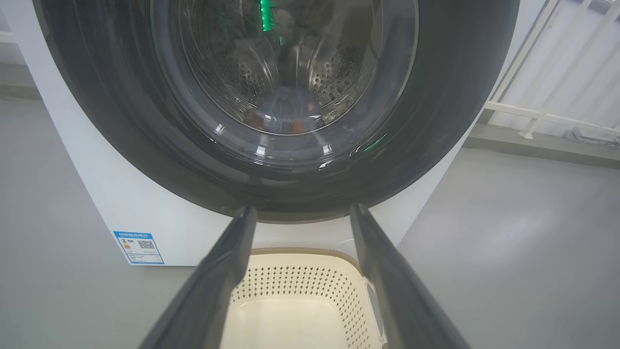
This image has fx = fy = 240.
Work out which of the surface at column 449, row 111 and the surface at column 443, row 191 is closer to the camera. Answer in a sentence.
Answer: Looking at the surface at column 449, row 111 and the surface at column 443, row 191, the camera sits closer to the surface at column 449, row 111.
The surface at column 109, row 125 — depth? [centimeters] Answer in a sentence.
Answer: From the look of it, the surface at column 109, row 125 is 26.2 cm from the camera.
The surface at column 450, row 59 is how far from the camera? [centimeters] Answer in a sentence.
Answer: Seen from the camera, the surface at column 450, row 59 lies at a depth of 26.0 cm.
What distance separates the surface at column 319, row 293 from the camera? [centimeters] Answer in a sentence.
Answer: In camera coordinates, the surface at column 319, row 293 has a depth of 51.0 cm.
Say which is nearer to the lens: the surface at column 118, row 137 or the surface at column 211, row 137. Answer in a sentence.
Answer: Of the two, the surface at column 118, row 137 and the surface at column 211, row 137, the one nearest the camera is the surface at column 118, row 137.
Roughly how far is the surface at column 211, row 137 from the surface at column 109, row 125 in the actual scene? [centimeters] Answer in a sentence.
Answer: The Euclidean distance from the surface at column 211, row 137 to the surface at column 109, row 125 measures 11.3 cm.
